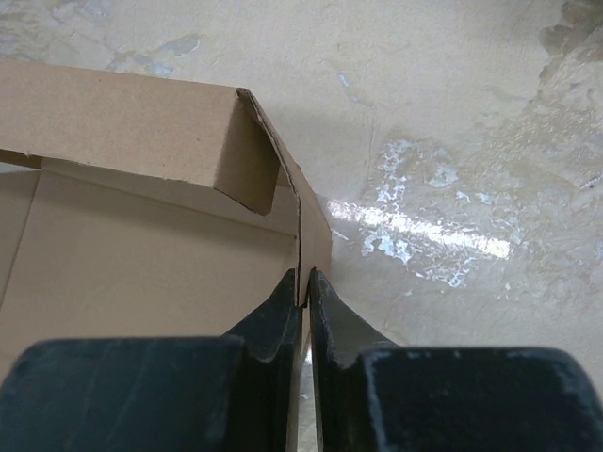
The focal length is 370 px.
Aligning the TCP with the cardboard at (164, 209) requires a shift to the left.
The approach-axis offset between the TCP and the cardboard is 8.6 centimetres.
